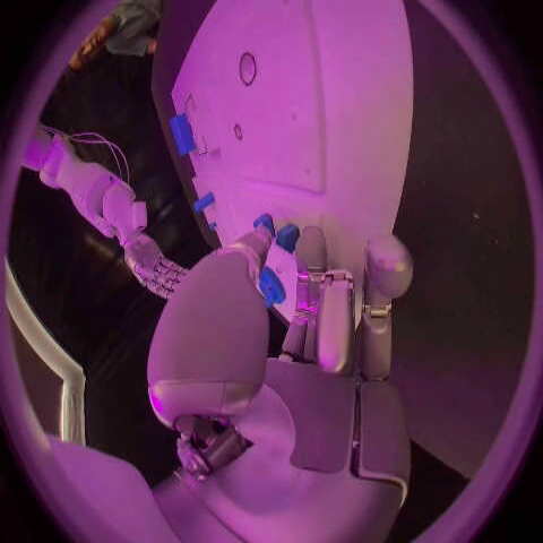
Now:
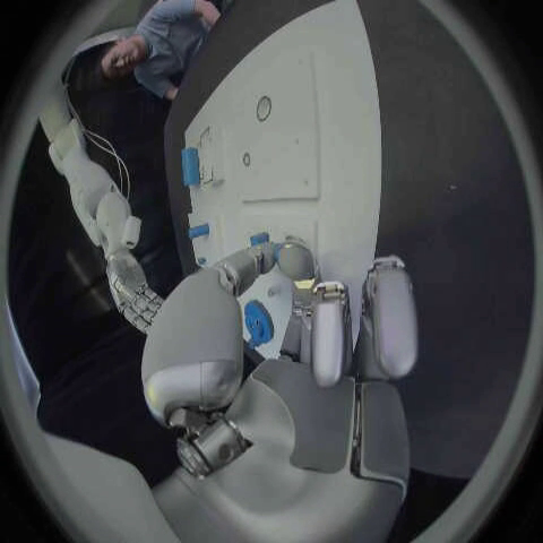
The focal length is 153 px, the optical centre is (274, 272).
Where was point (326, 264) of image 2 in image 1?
[332, 257]
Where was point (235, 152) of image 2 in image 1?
[225, 121]
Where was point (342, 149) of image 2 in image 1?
[354, 134]
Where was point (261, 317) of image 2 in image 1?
[272, 284]
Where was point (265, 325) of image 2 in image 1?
[277, 291]
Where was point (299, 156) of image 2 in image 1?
[298, 136]
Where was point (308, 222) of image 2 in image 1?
[312, 212]
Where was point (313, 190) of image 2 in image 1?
[317, 182]
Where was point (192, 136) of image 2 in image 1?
[179, 99]
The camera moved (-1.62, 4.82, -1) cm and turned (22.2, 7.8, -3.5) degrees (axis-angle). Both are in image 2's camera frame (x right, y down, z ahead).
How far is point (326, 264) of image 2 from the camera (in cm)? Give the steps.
Same point in image 1: (332, 257)
Lens distortion: small
Without the rotation = (332, 257) rotated by (-22.2, -7.8, 3.5) degrees = (310, 320)
Disparity in y = 320 - 264 = 56 px
Pixels from centre = 320 - 272 = 48 px
Depth = (focal length * move down - pixels from centre * move ahead) / disparity = (153 * 4.82 - 48 * (-1)) / 56 = (737.46 - (-48)) / 56 = 785.46 / 56 = 14.0 cm
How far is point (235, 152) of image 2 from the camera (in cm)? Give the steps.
Same point in image 1: (225, 121)
Lens distortion: too large to triangulate
Estimated depth ~ 17.0 cm
